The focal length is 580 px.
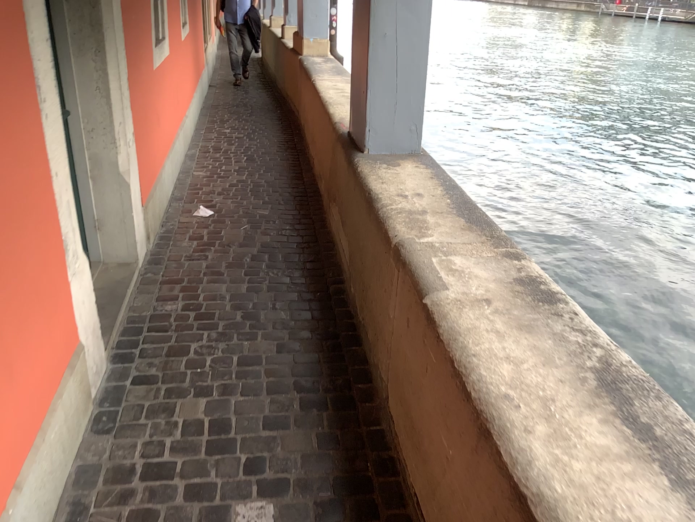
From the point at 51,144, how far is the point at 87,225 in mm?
1110

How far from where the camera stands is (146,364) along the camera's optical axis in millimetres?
2258

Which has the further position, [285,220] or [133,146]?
[285,220]

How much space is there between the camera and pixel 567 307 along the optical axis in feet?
5.14

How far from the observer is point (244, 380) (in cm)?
219

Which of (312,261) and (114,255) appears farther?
(312,261)

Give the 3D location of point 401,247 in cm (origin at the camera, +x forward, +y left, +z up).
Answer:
(191, -20, 5)

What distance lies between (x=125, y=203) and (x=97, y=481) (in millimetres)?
1534

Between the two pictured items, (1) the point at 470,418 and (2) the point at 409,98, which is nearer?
(1) the point at 470,418

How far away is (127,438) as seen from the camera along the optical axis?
1.89 metres

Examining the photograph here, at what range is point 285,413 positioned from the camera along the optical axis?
6.69ft

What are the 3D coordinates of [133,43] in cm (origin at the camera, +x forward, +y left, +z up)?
(287, 104, 108)

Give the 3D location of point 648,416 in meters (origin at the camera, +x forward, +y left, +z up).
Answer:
(1.17, -0.62, -0.31)

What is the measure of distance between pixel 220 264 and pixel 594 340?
6.95 feet

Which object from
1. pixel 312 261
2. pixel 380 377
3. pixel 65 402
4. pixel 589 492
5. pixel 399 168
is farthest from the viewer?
pixel 312 261

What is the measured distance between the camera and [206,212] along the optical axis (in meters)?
3.79

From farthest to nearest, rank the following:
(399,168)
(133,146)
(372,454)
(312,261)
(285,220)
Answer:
(285,220)
(312,261)
(133,146)
(399,168)
(372,454)

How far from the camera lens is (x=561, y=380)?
1.26 meters

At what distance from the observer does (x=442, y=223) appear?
208 cm

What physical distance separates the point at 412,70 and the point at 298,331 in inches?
52.9

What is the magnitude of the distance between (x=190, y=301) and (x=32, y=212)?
1.25 meters

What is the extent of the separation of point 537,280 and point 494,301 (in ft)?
0.82

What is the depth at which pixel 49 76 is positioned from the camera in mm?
1569
